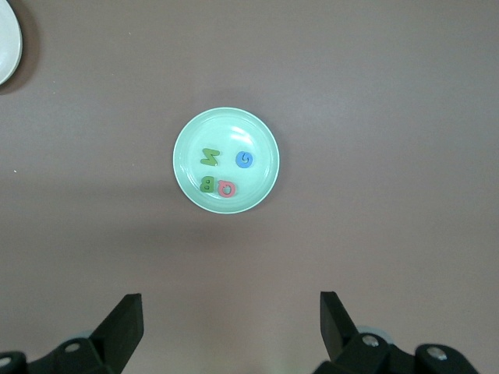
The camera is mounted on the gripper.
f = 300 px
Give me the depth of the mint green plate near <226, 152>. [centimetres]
Estimated at 57.9 cm.
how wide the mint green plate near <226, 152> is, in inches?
My estimate is 7.7 in.
